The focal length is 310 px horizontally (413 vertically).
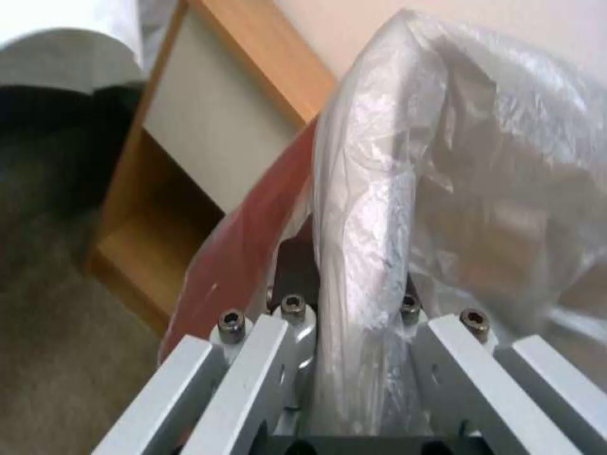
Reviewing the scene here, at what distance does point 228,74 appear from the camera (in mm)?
376

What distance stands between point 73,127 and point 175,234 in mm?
300

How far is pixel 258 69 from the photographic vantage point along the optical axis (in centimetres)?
35.9

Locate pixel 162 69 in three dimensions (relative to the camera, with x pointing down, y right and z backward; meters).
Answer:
(-0.152, -0.180, -0.393)

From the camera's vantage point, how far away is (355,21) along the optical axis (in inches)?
24.90

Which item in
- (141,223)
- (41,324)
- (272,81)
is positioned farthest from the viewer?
(141,223)

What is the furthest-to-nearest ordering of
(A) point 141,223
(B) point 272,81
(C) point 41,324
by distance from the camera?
(A) point 141,223, (C) point 41,324, (B) point 272,81

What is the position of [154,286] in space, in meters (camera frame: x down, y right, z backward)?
(0.083, -0.277, -0.575)

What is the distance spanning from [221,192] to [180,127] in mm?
84

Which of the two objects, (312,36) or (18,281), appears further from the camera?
(312,36)

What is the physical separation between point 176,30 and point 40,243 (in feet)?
1.286

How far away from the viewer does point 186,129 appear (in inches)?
16.32

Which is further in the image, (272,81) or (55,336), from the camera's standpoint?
(55,336)

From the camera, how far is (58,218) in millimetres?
569

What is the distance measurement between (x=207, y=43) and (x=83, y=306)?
40.7 centimetres

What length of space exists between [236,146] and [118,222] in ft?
1.013

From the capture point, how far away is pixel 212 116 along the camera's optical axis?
40.1 centimetres

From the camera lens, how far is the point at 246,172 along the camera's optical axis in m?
0.418

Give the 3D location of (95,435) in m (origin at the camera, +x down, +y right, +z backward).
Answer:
(0.232, -0.308, -0.455)

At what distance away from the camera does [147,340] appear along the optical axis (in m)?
0.568

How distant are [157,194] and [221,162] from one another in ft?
1.104
